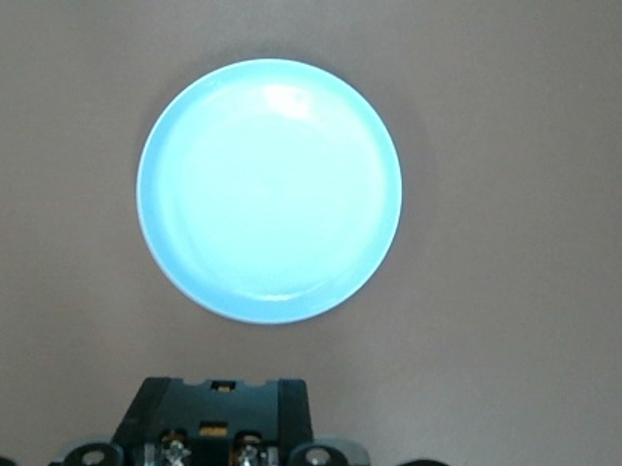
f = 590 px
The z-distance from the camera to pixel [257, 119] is 417mm.
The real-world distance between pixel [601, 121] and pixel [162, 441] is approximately 415mm.
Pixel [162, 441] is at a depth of 126mm.
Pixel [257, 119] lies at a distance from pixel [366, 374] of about 207mm.
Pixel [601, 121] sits 439mm from the camera.
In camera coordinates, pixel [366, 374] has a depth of 452mm.
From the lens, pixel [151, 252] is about 411mm away.
